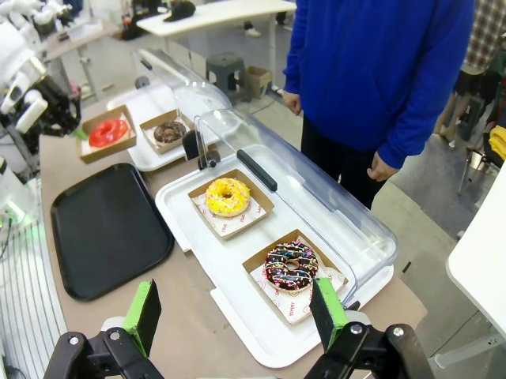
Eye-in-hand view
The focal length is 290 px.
Camera-to-black tray range? A rough figure will do. Spell it out.
Answer: fifty-eight centimetres
is the chocolate donut at [294, 253] thinner than 12 centimetres across
Answer yes or no.
Answer: yes
What's the depth of the chocolate donut at [294, 253] in this frame? A rough figure will do. Spell it out.
Answer: forty-nine centimetres
Say the depth of the cardboard box at [258, 197]. A rough figure will do. Spell it out.
Answer: sixty centimetres
